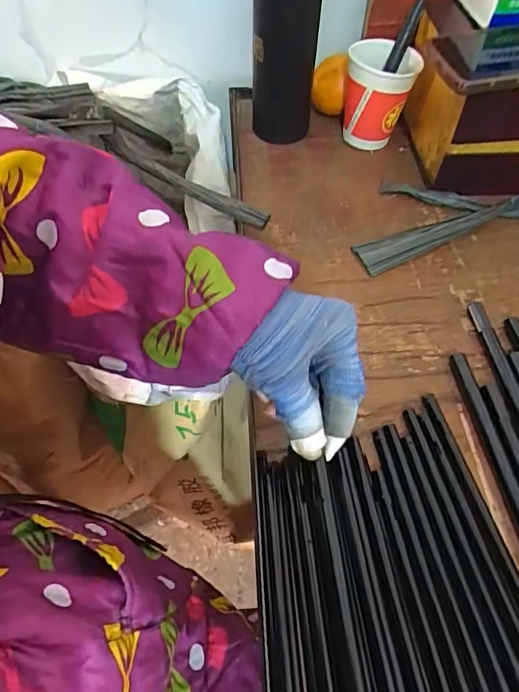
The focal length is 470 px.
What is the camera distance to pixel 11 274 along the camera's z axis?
27.8 centimetres

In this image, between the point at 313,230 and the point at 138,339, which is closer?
the point at 138,339

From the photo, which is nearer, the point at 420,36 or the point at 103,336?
the point at 103,336

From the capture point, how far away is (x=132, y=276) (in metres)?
0.257

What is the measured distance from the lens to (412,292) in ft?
1.355

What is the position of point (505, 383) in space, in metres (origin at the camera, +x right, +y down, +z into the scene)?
(0.188, 0.029, 0.358)

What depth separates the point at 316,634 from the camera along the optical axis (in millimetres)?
260

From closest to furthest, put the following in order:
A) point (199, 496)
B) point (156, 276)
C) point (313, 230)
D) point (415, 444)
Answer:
point (156, 276), point (415, 444), point (313, 230), point (199, 496)

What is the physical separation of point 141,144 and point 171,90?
0.069m

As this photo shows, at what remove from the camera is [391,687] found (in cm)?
24.3

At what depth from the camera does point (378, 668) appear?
24.8cm

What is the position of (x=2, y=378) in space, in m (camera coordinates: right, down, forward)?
(-0.255, 0.033, 0.465)

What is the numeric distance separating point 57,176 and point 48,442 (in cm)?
41.0

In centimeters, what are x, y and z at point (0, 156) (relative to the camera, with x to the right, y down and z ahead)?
(-13.3, -9.7, 24.0)

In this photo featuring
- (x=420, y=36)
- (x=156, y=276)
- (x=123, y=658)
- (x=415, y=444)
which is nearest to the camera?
(x=156, y=276)

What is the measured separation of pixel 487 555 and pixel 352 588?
0.092 m

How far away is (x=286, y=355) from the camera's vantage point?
24.9cm

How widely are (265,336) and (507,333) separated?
24.1 centimetres

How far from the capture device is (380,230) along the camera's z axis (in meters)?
0.449

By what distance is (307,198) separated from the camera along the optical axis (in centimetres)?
47.7

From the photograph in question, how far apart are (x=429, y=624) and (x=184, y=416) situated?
1.110ft

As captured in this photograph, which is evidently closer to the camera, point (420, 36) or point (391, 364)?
point (391, 364)

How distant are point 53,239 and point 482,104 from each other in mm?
369
